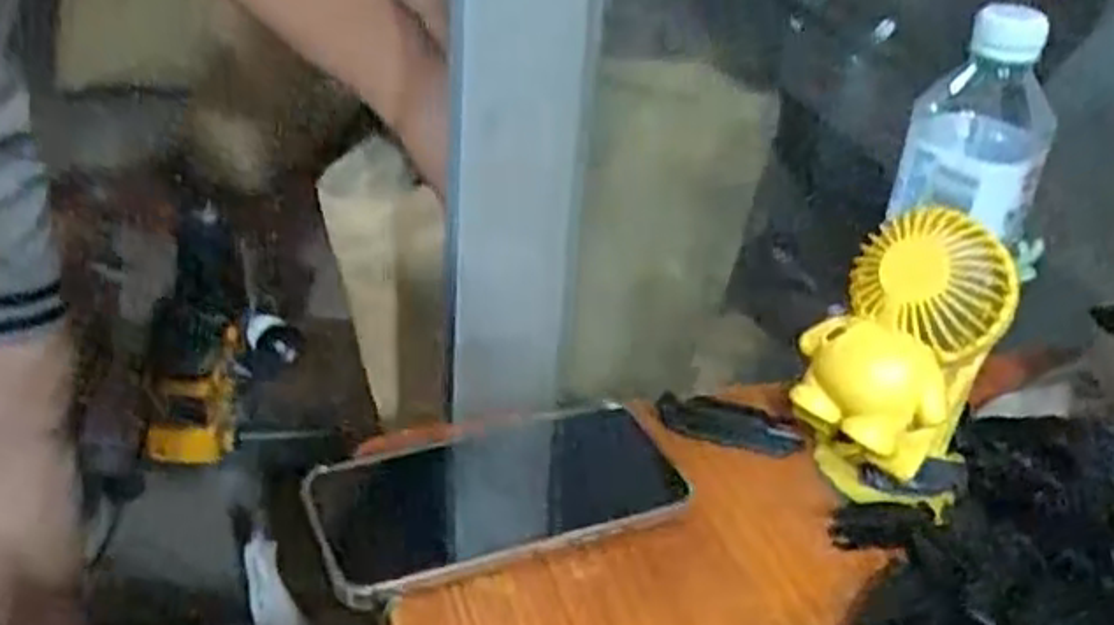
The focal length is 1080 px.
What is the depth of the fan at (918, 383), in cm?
48.7
